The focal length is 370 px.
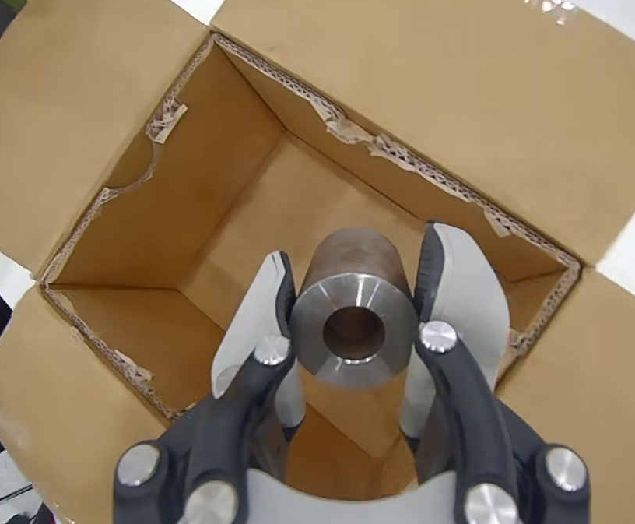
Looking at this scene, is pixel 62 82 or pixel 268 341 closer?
pixel 268 341

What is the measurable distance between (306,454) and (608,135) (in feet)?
1.011

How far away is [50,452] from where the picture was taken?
0.916 feet

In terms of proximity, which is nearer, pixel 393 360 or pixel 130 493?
pixel 130 493

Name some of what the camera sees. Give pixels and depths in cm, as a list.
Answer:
- hollow steel cylinder (348, 326): 10.9 cm

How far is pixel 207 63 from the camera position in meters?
0.280

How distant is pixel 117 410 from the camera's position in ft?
0.858

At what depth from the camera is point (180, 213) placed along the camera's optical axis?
368 mm

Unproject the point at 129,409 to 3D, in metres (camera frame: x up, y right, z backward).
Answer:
(-0.096, -0.123, -0.258)

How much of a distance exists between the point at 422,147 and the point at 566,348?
0.141m

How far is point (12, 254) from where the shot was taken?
0.295 m

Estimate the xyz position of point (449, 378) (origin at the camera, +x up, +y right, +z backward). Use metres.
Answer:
(-0.024, 0.027, -0.074)

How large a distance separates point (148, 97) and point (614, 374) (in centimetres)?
34.8

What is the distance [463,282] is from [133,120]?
10.86 inches

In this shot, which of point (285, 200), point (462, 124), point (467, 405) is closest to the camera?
point (467, 405)

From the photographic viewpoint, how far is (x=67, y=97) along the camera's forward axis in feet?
0.921

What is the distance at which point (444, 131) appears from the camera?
0.210m

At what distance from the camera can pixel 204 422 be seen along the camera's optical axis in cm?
8.0
